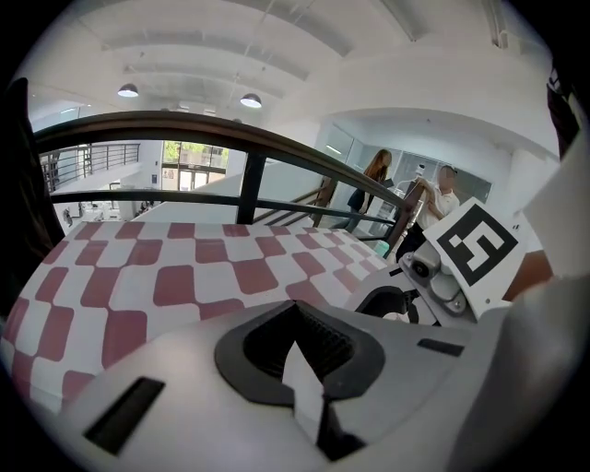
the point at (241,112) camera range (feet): 15
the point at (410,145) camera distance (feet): 7
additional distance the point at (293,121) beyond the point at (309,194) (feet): 4
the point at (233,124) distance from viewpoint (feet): 1
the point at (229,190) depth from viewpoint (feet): 6
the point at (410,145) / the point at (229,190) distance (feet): 12
